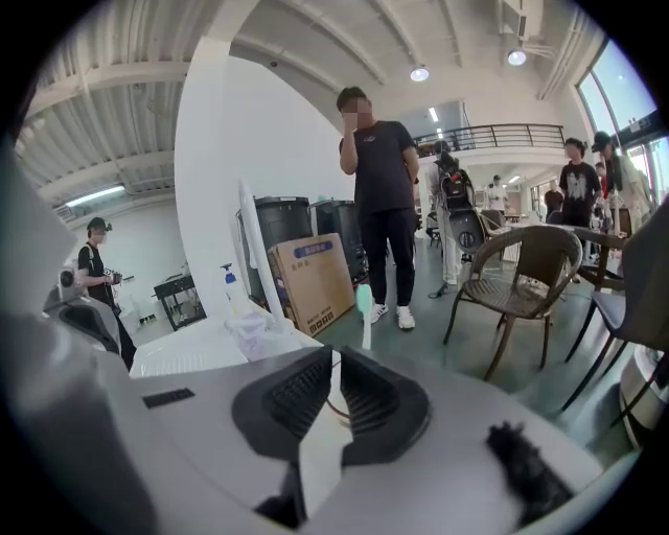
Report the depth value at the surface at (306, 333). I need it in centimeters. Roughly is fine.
103 cm
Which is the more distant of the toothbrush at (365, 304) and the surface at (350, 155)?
the surface at (350, 155)
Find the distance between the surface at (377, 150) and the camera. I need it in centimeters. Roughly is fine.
79 cm
